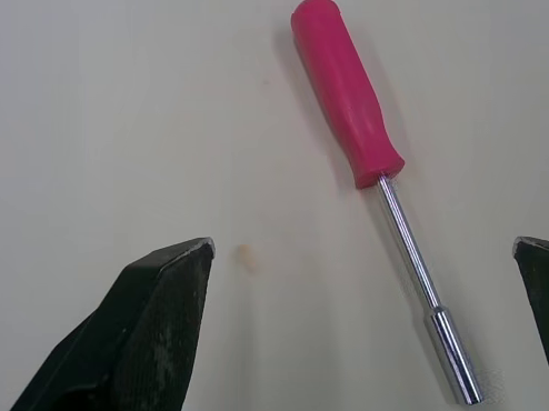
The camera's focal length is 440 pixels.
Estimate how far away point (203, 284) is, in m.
0.10
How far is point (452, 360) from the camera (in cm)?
15.2
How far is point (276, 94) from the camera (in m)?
0.19
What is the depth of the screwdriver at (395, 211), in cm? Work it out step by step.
Physical size ≈ 16.8 cm
Edge pixels: (305, 0), (477, 402)
Size in pixels = √((477 − 305)² + (402 − 0)²) = 437 px
Depth = focal length × physical size / size in pixels = 440 × 16.8 / 437 = 16.9 cm
